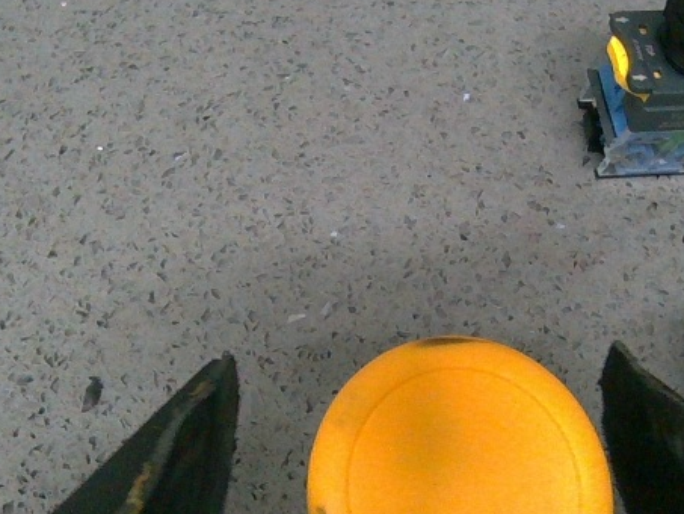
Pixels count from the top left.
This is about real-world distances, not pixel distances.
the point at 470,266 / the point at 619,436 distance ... 83 mm
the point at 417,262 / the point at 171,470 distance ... 109 mm
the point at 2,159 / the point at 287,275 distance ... 99 mm
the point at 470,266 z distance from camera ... 170 mm
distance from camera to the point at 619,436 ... 91 mm
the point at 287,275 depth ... 170 mm
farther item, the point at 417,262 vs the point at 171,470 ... the point at 417,262
